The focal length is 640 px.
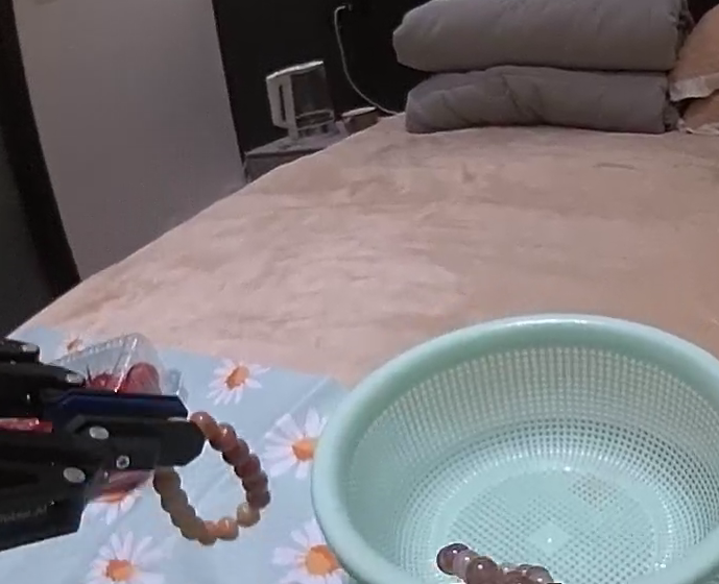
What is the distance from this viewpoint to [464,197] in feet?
2.868

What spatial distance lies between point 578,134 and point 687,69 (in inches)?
11.14

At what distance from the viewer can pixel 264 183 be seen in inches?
48.59

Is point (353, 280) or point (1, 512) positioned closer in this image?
point (1, 512)

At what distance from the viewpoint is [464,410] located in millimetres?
365

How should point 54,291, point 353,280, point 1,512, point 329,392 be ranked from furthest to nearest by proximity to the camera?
point 54,291 > point 353,280 > point 329,392 > point 1,512

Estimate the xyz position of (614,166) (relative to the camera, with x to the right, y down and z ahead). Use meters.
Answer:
(0.385, -0.212, 0.946)

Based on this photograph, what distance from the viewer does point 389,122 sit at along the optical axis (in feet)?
5.237

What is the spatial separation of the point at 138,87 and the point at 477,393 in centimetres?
207.6

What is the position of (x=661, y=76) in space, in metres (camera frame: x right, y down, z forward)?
(0.593, -0.485, 1.197)

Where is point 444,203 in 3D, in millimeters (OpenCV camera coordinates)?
(109, -120, 858)

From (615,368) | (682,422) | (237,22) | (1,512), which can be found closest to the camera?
(1,512)

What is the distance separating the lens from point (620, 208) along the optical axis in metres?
0.755

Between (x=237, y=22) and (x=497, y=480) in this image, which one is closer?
(x=497, y=480)

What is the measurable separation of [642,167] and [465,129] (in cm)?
55.9

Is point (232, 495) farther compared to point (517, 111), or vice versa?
point (517, 111)

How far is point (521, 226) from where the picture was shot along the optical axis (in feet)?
2.406

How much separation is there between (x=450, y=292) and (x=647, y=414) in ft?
0.923

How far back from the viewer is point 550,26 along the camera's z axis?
1240 mm

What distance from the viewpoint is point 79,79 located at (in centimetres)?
188.6

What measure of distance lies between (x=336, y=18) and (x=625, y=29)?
41.03 inches

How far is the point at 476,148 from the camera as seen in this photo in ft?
3.978
